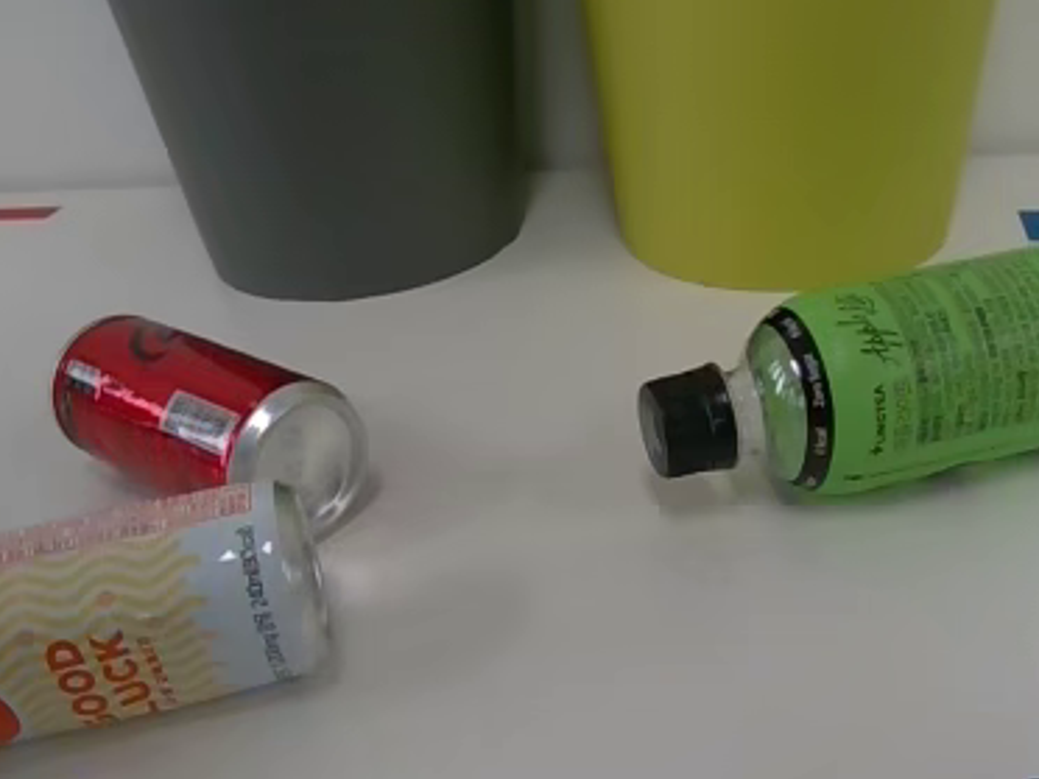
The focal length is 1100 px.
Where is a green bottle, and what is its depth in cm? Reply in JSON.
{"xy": [1012, 353], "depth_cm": 31.5}
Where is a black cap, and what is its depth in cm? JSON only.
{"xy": [696, 423], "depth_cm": 31.7}
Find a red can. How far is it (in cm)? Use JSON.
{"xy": [166, 409], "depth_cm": 33.8}
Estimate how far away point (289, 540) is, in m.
0.274
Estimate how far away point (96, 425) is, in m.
0.358
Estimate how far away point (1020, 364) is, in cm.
31.6
